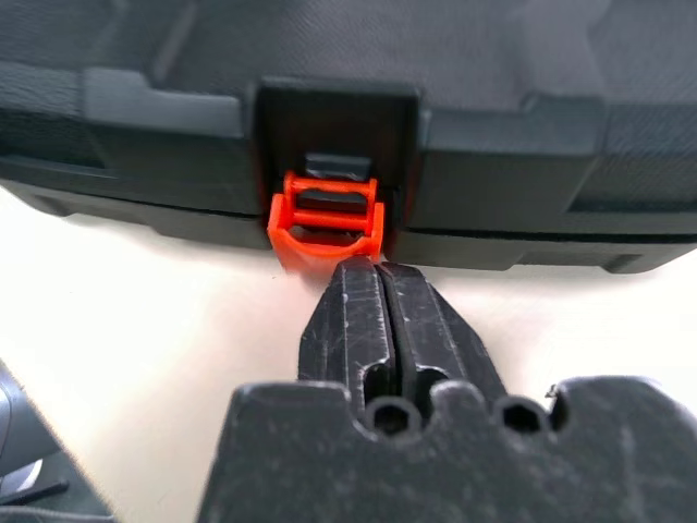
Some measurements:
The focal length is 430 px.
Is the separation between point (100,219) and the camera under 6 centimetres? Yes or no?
No.

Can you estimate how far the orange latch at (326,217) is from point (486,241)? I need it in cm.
4.2 centimetres.

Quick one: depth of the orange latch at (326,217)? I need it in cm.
10.2 centimetres.

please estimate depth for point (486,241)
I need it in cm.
11.0 centimetres.

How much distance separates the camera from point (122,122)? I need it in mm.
90 millimetres.

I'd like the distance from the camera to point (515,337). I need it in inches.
4.6 inches.

